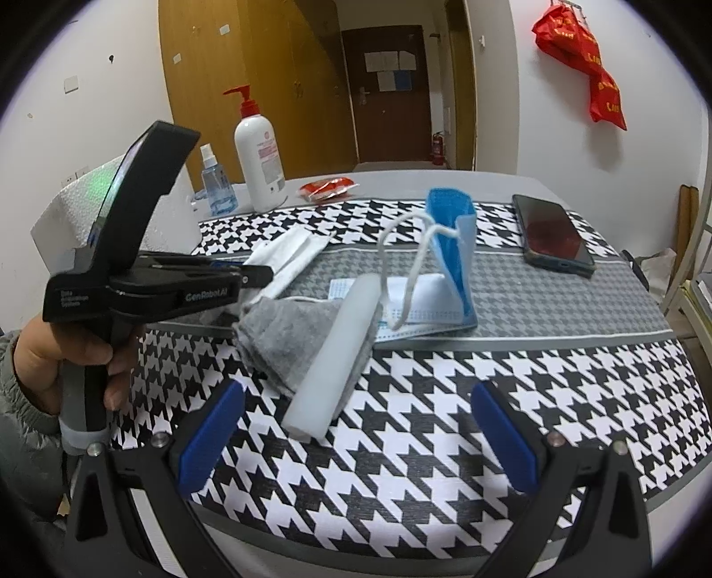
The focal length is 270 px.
The blue face mask at (450,249) and the grey sock at (289,338): distance? A rough figure will do. -> About 95 millimeters.
Give the depth of pixel (205,394) relative to the camera. A rough figure will do. -> About 151 millimeters.
how far is it pixel (308,134) to the white foam strip at (338,351)
A rough figure will do. -> About 2179 millimeters.
What's the range from the camera to the white foam strip at (338,351)? A rough figure will do. -> About 142 millimeters.
What's the camera depth reading for the cloth at (294,249)? A rough figure will do. -> About 248 millimeters.
Is the blue face mask at (450,249) farther from the camera than the grey sock at (289,338), or is it the other way around? -> The grey sock.
Distance of pixel (514,333) from the lens? A rough figure will do. -> About 158 millimeters.
Distance of pixel (482,288) from the lens? A rough figure will do. -> About 194 millimeters.
